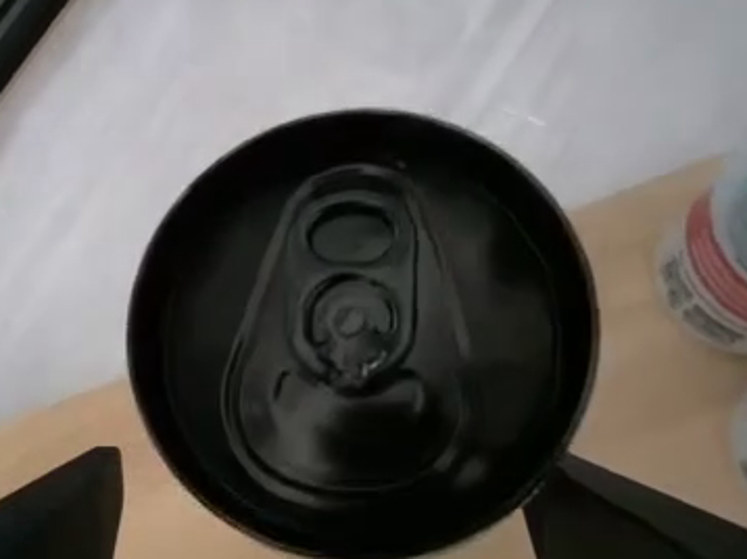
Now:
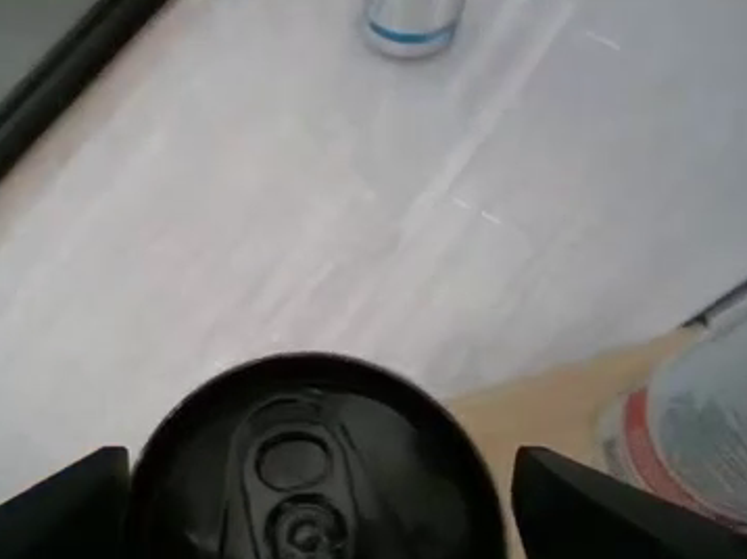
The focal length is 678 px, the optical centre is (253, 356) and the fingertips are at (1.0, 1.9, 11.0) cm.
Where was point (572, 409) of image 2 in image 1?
[630, 243]
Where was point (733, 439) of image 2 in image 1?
out of view
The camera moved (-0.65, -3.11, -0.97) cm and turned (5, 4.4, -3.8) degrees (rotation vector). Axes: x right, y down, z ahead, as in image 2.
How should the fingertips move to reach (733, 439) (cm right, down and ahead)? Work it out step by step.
In image 1: out of view, so can't triangulate
Depth: about 16.0 cm
Right of the camera: about 11.5 cm
Down from the camera: about 2.0 cm
Offset = (right, down, depth) - fingertips = (11.5, 2.0, 16.0) - (1.0, 1.9, 11.0) = (10.5, 0.1, 5.0) cm
Between the fingers? no
